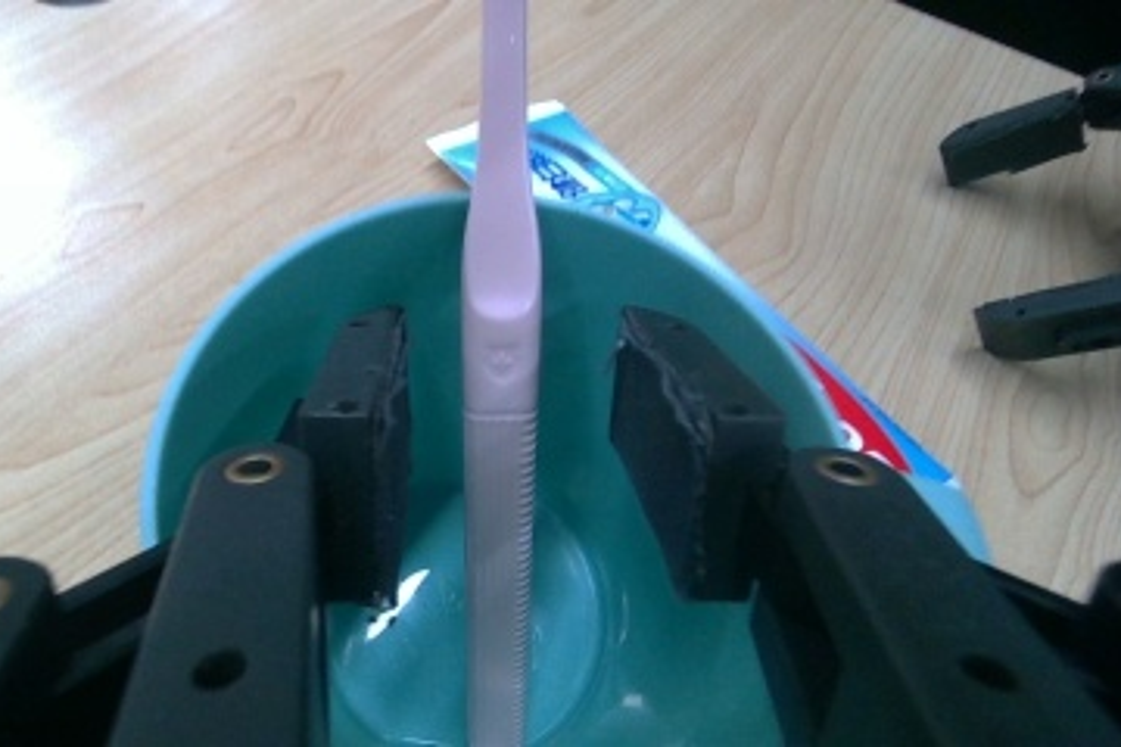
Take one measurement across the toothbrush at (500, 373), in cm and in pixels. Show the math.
Physical size ≈ 1.1 cm
Edge pixels: (465, 373), (537, 373)
Size in the image = 537 - 465 = 72 px
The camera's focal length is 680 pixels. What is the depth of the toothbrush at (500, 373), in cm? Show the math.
Depth = focal length * physical size / size in the image = 680 * 1.1 / 72 = 10.4 cm
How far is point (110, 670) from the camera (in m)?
0.063
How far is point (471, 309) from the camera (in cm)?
10.4
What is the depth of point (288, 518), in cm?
6.5
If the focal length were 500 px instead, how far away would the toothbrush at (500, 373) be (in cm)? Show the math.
Depth = focal length * physical size / size in the image = 500 * 1.1 / 72 = 7.6 cm
